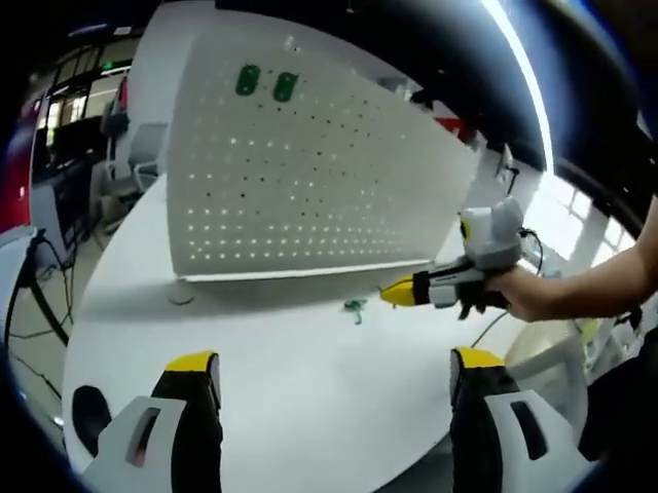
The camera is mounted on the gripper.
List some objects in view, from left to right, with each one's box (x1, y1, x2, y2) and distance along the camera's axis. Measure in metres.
1. white pegboard: [168, 28, 478, 277]; 0.288 m
2. green oval plastic piece: [235, 65, 261, 97]; 0.196 m
3. green oval plastic piece: [273, 72, 299, 103]; 0.227 m

